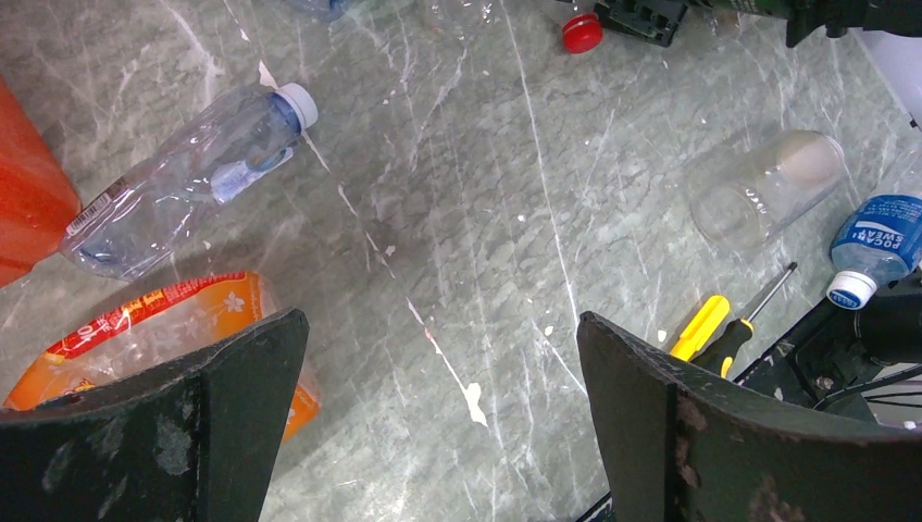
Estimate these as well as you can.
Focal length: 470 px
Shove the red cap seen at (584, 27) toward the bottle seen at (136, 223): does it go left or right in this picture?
left
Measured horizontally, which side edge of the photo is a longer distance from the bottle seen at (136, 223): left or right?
right
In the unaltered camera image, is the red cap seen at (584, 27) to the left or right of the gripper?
right
